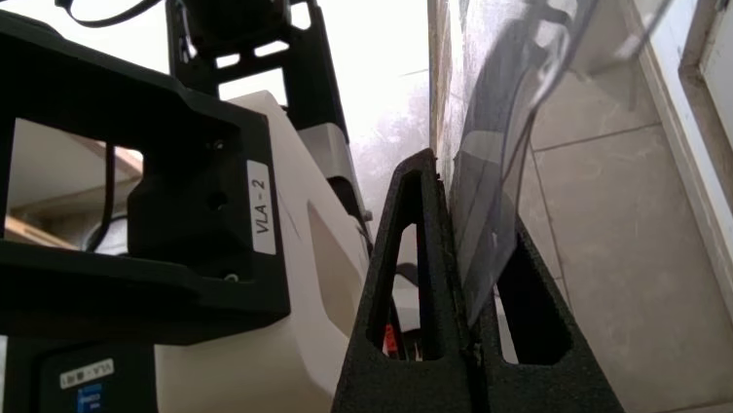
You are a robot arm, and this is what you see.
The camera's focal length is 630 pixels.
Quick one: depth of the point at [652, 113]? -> 54.6 inches
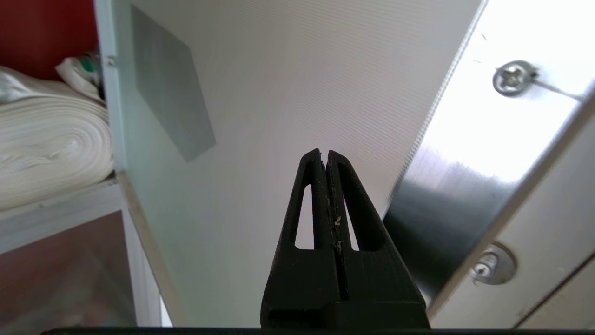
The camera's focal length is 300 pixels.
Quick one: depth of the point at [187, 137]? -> 15.4 inches
